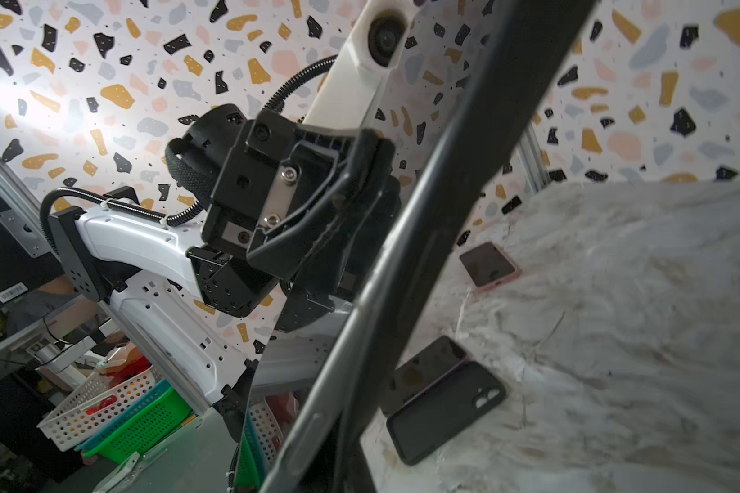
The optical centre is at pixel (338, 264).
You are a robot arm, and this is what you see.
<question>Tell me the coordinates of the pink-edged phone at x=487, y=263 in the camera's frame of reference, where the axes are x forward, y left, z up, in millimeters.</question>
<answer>586, -295, 6</answer>
